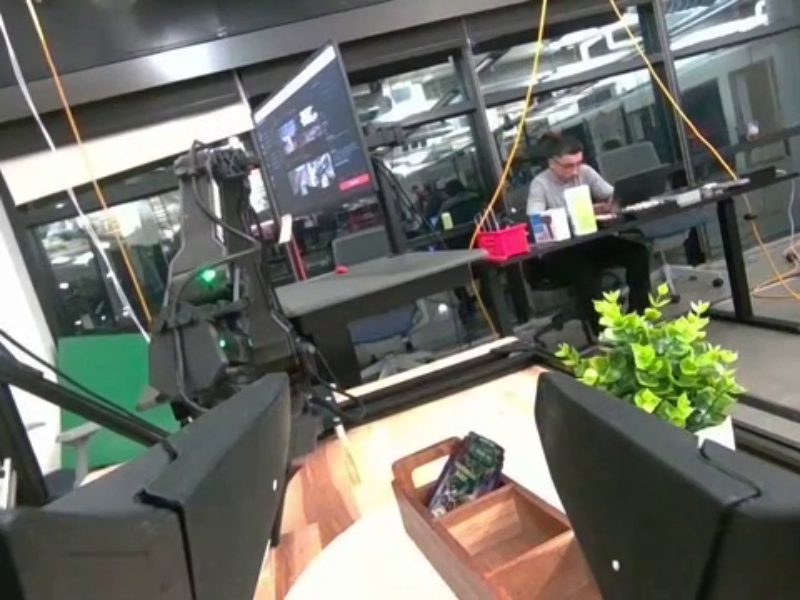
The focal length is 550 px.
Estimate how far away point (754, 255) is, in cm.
383.6
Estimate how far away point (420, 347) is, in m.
3.514
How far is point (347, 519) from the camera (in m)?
0.532
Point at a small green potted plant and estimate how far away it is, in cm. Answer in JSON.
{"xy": [659, 367], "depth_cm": 36.0}
